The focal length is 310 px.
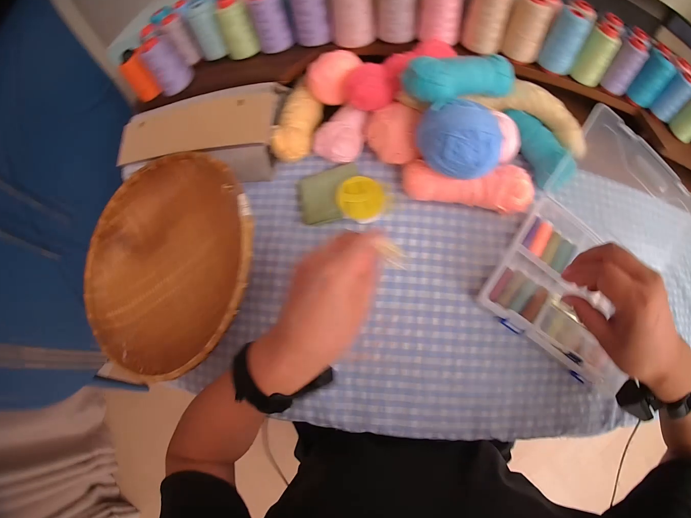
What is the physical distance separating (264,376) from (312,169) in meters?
0.29

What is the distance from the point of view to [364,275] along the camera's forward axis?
0.848 feet

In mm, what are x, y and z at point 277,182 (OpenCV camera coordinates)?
(-98, -107, 427)

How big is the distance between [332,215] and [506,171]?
0.716 ft

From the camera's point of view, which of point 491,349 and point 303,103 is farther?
point 303,103

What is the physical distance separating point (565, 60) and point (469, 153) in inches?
9.43

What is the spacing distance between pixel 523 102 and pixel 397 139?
7.08 inches

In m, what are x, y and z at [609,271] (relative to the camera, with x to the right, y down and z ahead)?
(0.190, 0.006, 0.167)

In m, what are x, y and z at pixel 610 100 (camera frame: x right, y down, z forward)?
(0.378, -0.256, 0.298)

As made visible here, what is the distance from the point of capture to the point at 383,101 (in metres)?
0.35

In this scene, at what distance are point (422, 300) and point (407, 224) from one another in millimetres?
98

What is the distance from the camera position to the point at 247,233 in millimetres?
336

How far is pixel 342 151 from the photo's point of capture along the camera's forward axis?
0.39 meters

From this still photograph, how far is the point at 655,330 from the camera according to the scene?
13.6 centimetres

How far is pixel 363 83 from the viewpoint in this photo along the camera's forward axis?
329 millimetres

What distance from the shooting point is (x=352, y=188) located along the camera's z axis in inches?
15.42

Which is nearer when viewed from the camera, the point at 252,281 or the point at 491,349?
the point at 491,349

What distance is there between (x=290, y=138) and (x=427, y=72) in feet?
0.64

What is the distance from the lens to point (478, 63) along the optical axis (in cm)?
28.1

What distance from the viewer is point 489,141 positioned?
272 mm
